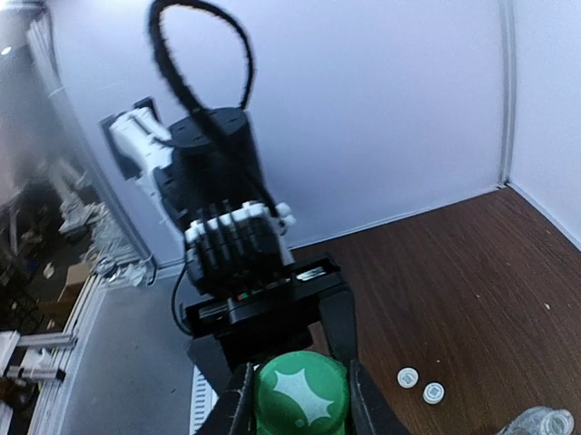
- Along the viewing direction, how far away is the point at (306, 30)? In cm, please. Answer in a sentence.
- The camera is 51.0 cm from the point at (306, 30).
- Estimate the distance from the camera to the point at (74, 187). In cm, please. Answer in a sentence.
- I'd estimate 106.1 cm.
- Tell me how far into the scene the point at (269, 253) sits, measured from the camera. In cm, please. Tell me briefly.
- Depth: 11.2 cm.
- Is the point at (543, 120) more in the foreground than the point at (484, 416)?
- No
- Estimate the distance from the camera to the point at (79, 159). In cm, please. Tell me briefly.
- 57.1 cm from the camera.
